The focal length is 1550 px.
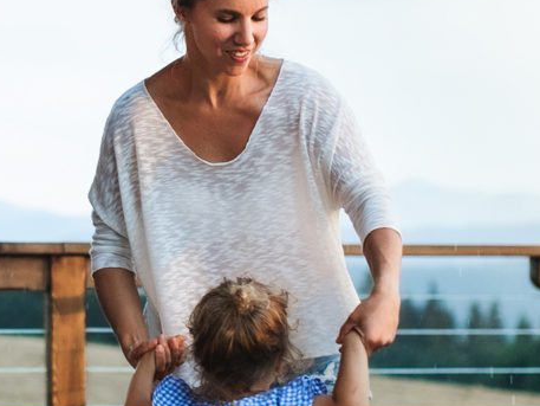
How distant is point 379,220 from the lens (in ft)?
6.35

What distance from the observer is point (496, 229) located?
22.6 metres

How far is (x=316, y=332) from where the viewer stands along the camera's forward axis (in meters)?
1.99

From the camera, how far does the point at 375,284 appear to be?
1.88 meters

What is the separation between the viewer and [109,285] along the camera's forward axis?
2126 mm

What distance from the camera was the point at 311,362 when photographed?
201cm

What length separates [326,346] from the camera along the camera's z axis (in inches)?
78.6

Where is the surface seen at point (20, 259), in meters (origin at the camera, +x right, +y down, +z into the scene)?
(-0.65, 0.15, 4.04)

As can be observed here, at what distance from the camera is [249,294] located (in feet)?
6.42

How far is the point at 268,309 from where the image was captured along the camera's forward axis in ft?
6.41
